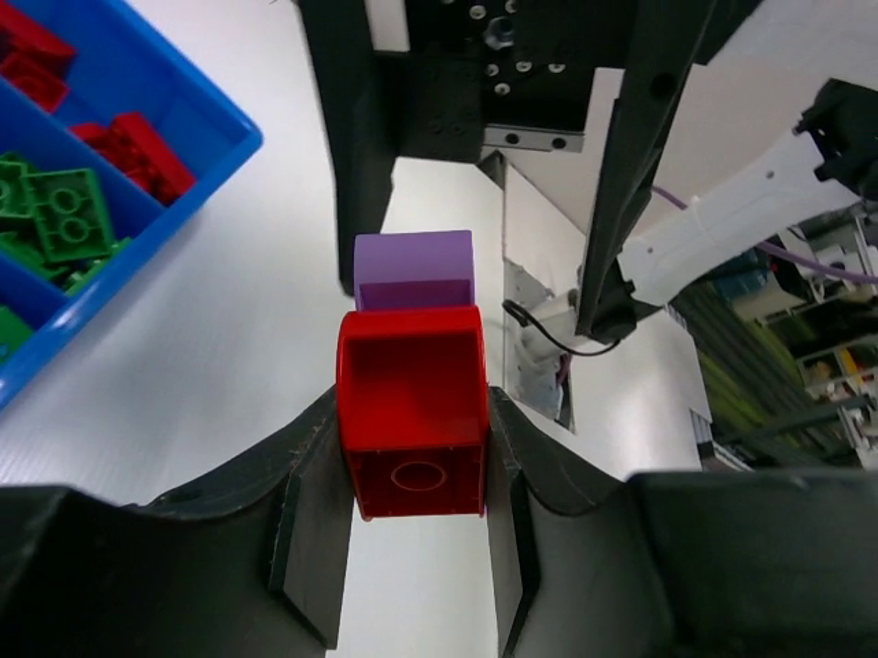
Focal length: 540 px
<question>Is the width of the red lego brick at (409, 369) over 0.01 m?</question>
<answer>yes</answer>
<question>If the robot picked up the green brick at (74, 229) and carried it over to the red lego brick at (409, 369), would it move up or down in the image?</question>
<answer>down</answer>
<question>What is the depth of the red lego brick at (409, 369) relative to the green brick at (74, 229), as seen from the camera: farther or closer?</question>
<answer>closer</answer>
<question>Compared to the green brick at (74, 229), is the red lego brick at (409, 369) more to the left or to the right in this photo?</question>
<answer>right</answer>
